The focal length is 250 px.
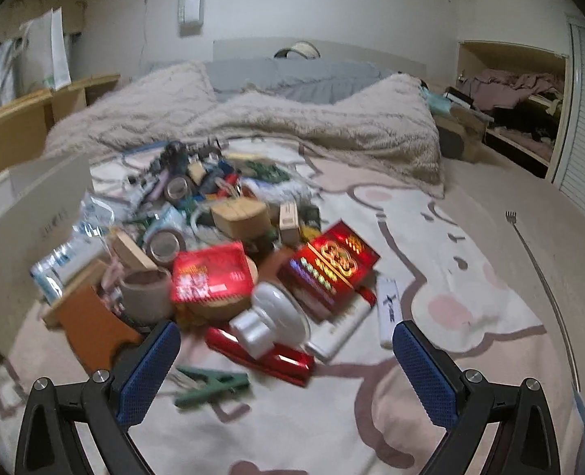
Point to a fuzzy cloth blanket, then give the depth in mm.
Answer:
(327, 124), 502 mm

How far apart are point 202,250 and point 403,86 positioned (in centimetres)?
65.8

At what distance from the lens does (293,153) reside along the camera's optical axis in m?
0.504

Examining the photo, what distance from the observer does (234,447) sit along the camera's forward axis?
0.106m

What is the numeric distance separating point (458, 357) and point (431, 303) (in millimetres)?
62

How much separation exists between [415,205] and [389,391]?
0.299 metres

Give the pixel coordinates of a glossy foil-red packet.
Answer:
[329, 260]

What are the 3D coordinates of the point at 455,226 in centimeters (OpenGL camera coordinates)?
(24.1, 2.0, -31.8)

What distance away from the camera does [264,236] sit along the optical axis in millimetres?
242

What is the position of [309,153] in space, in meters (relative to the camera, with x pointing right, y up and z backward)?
(0.036, 0.177, -0.510)

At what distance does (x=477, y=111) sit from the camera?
584mm

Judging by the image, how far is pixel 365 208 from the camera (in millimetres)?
345

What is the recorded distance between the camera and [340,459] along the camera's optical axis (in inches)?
3.94

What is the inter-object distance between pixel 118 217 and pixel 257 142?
1.086 ft

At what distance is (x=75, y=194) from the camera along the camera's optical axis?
26.7 centimetres

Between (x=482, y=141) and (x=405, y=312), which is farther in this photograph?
(x=482, y=141)

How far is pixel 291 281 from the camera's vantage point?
0.196 m

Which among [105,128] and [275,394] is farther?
[105,128]

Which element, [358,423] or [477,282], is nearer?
[358,423]
